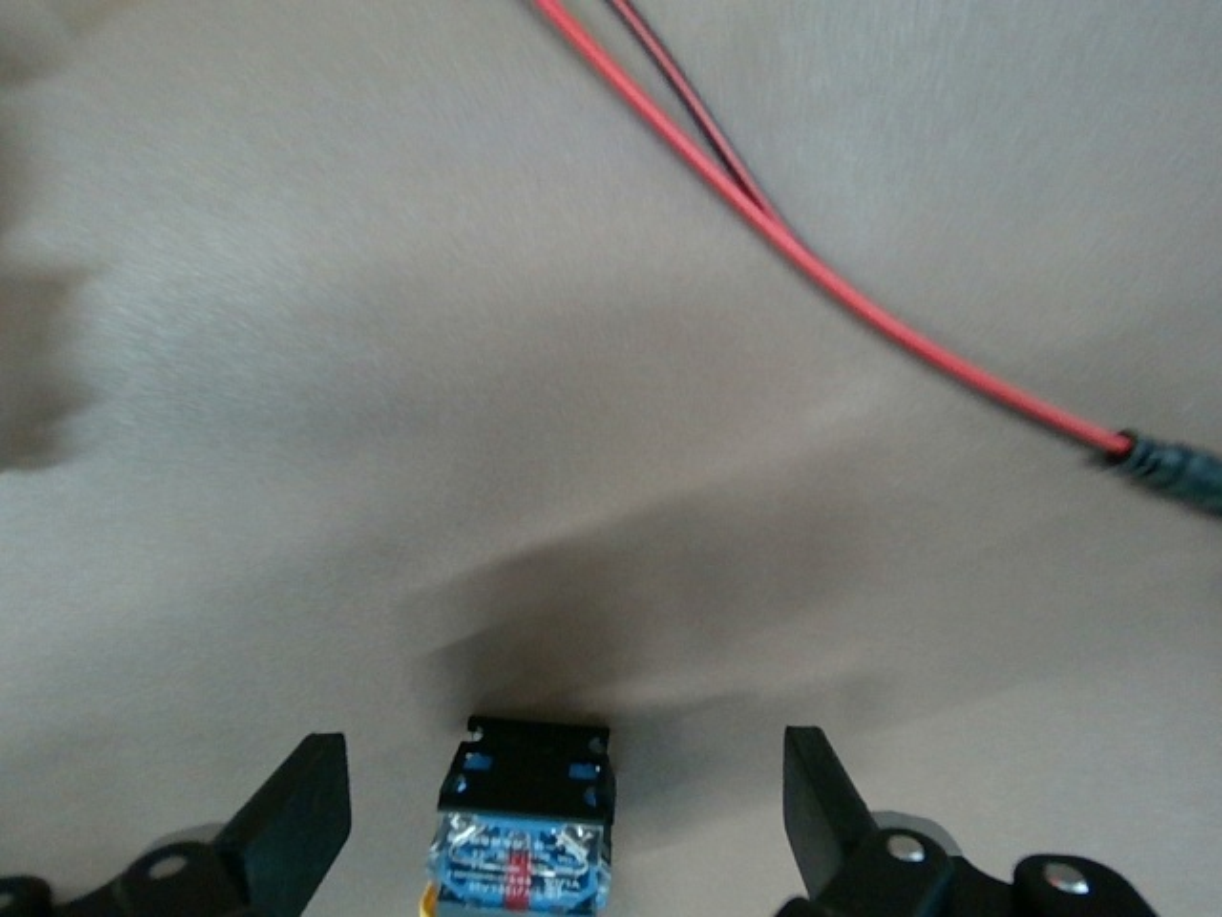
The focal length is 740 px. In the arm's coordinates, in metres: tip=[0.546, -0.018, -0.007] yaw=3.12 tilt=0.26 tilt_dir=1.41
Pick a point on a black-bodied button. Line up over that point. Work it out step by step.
Black-bodied button: pixel (526, 814)
Going straight down, the gripper lands at: (570, 746)
Offset right in the picture ≈ -0.006 m
Offset up in the picture ≈ 0.003 m
Picture right, in the arm's axes = (cos(yaw), sin(yaw)) = (cos(3.12), sin(3.12)) = (-1.000, 0.022)
Picture up, in the arm's axes = (-sin(yaw), cos(yaw)) = (-0.022, -1.000)
Move = offset right × picture right + offset up × picture up = -0.006 × (-1.000, 0.022) + 0.003 × (-0.022, -1.000) = (0.006, -0.003) m
Target = tip + move = (0.546, -0.018) + (0.006, -0.003) = (0.552, -0.021) m
Distance to move = √(0.006² + (-0.003)²) = 0.007 m
Already lined up (within 0.02 m)? 0.007 < 0.02, so yes
